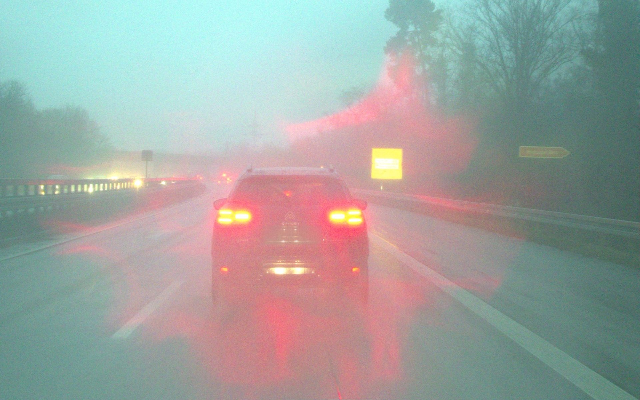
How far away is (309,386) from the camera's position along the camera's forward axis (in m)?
11.7

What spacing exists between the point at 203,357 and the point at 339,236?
1863 millimetres

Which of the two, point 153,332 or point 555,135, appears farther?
point 555,135

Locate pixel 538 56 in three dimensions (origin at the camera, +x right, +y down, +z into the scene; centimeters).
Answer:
(664, -419, 3443)

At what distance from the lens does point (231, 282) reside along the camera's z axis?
1185 centimetres

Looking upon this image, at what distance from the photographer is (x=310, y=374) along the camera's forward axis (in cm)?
1174

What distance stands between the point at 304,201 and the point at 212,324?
1585 mm

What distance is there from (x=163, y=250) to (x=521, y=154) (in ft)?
78.9

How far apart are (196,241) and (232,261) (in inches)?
17.0

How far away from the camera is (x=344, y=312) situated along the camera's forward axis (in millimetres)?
11918

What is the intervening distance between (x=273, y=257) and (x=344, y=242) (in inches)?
30.2

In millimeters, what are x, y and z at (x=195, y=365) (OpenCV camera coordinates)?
(-1244, 1715, 11612)

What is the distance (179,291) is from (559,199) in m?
24.2

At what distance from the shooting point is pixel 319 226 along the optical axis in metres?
11.8

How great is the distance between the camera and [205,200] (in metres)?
11.8

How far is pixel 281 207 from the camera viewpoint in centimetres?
1180

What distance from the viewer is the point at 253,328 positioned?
38.5 ft

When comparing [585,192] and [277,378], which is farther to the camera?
[585,192]

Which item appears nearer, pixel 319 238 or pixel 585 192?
pixel 319 238

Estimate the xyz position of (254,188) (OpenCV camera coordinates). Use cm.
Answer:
(-67, -7, 1200)

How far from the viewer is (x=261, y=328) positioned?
11.8 meters
